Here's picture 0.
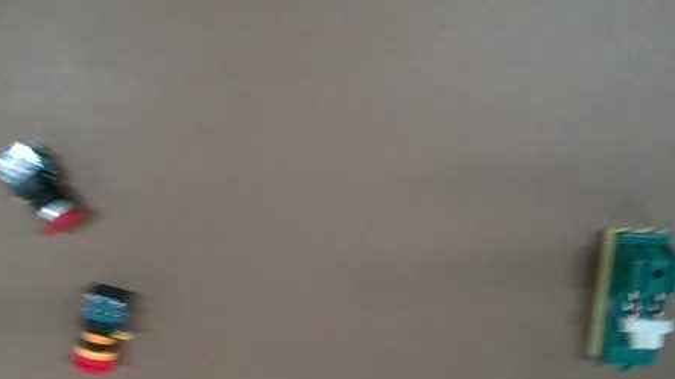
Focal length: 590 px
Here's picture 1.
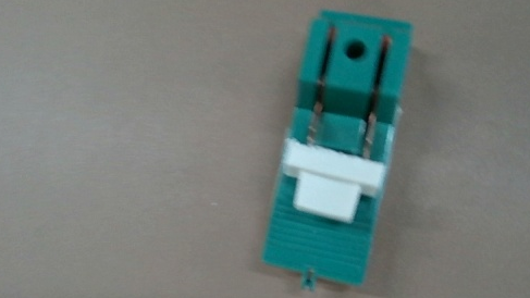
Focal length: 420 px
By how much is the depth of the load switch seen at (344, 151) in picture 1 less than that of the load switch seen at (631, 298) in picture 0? 0.321 m
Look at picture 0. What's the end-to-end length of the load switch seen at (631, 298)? 0.126 m
